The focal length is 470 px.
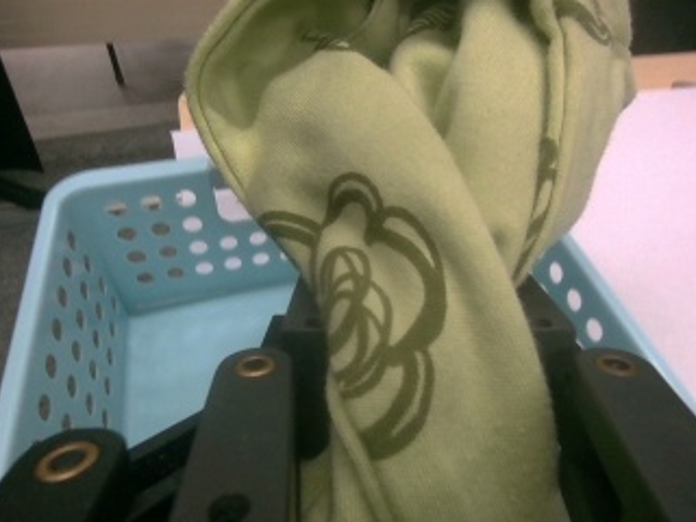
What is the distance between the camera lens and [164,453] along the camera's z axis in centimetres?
6.7

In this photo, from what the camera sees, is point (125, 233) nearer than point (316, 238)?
No

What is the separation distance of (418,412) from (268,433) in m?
0.02

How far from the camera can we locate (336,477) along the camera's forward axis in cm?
7.7

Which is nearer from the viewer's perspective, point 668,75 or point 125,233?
point 125,233

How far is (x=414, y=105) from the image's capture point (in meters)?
0.07

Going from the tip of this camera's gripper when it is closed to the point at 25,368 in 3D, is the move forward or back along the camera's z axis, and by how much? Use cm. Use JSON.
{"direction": "forward", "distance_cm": 4.2}

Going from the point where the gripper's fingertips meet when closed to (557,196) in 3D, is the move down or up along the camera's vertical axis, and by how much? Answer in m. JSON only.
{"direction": "up", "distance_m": 0.018}

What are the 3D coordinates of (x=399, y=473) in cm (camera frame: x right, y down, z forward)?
(0.8, 3.2, 7.2)

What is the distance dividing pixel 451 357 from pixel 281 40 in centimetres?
6.3

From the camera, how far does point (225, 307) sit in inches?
10.41

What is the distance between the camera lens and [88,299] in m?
0.21

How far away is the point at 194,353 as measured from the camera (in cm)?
24.6

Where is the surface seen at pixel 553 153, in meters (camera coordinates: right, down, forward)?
(0.033, -0.018, 0.075)

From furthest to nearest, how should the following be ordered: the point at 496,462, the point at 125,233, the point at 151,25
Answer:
the point at 151,25
the point at 125,233
the point at 496,462

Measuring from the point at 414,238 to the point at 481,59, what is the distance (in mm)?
31

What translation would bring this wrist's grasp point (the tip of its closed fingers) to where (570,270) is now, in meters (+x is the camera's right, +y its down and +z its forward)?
(0.081, -0.003, 0.084)

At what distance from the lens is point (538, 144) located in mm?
76

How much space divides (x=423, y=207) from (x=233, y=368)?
0.04 metres

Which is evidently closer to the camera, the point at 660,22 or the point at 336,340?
the point at 336,340

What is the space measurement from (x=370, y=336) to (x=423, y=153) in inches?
1.16

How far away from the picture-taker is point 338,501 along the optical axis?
0.07m

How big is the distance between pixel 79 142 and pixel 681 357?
1519mm

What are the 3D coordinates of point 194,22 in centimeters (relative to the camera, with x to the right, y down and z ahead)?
(-41.1, -64.0, 127.4)

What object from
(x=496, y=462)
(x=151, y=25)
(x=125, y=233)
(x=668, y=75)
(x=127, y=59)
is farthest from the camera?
(x=127, y=59)

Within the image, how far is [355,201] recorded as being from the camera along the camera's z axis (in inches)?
2.99

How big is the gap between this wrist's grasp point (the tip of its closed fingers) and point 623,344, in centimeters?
11.1
